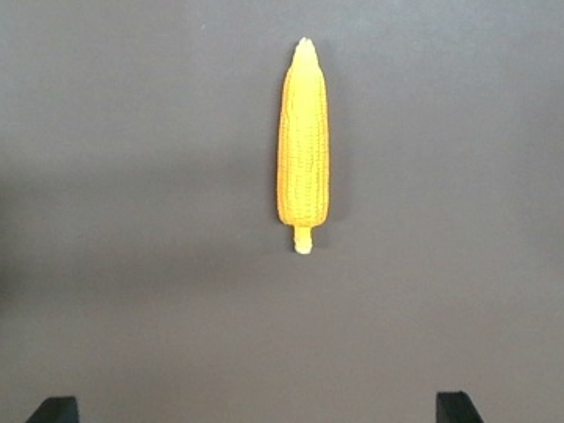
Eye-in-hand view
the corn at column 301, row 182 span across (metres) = 0.046
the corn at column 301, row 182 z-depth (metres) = 0.578
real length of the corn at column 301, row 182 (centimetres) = 20.9
